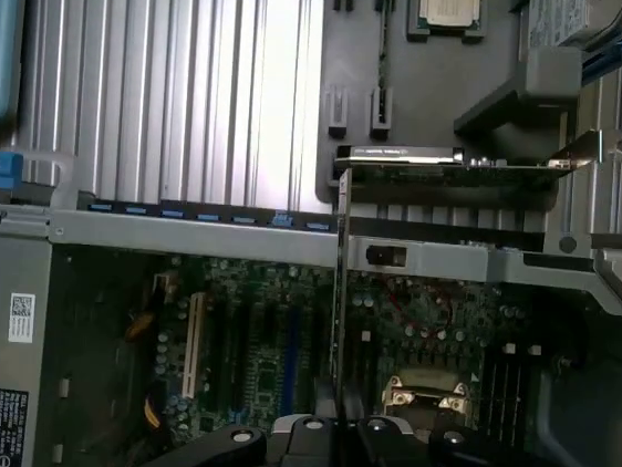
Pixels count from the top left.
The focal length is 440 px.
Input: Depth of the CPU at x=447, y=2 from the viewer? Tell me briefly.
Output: I'd say 36.2 centimeters.
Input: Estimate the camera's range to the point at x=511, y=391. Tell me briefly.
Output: I'd say 36.4 centimeters.
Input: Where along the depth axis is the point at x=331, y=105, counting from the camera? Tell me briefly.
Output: Roughly 37.0 centimeters.
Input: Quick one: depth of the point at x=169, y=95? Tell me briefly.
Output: Close to 39.0 centimeters.
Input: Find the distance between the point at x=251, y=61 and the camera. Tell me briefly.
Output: 39.0 centimeters from the camera.
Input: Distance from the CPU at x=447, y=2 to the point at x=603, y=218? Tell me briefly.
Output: Best guess: 23.1 centimeters.
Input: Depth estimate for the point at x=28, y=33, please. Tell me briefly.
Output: 39.0 centimeters or so.
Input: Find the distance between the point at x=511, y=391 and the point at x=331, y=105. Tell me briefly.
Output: Estimated: 28.3 centimeters.
